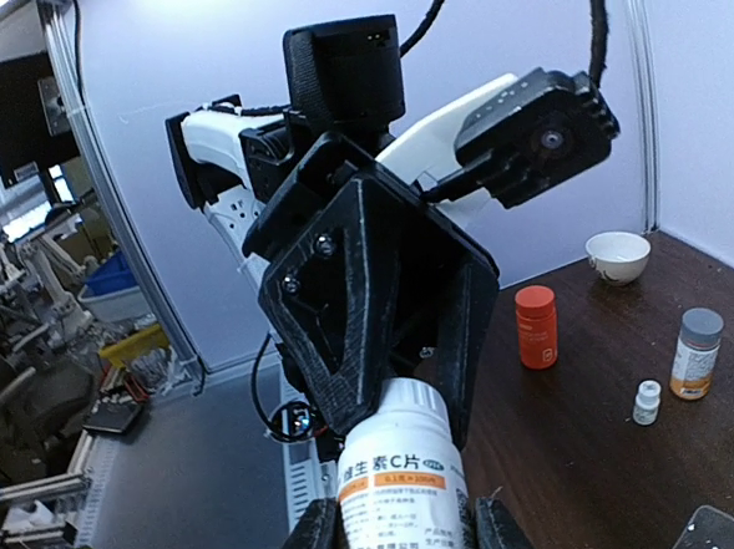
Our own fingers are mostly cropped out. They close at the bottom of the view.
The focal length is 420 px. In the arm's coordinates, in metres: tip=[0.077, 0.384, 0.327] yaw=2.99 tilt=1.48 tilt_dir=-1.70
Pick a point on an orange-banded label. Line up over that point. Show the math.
Orange-banded label: at (399, 492)
Spot straight below the gripper: (411, 521)
Gap right in the picture ≈ 0.001 m
Gap up in the picture ≈ -0.002 m
Picture right, in the arm's axes = (cos(yaw), sin(yaw)) = (cos(2.99), sin(2.99)) = (-0.989, 0.151)
Picture up, in the arm's axes = (-sin(yaw), cos(yaw)) = (-0.151, -0.989)
Move = gap right * picture right + gap up * picture up = 0.001 * (-0.989, 0.151) + (-0.002) * (-0.151, -0.989) = (-0.001, 0.002) m
Target = tip + move = (0.077, 0.384) + (-0.001, 0.002) = (0.076, 0.386) m
Length of the move = sqrt((-0.001)^2 + 0.002^2) = 0.002 m
Lined up before moving (within 0.02 m)? 0.002 < 0.02, so yes
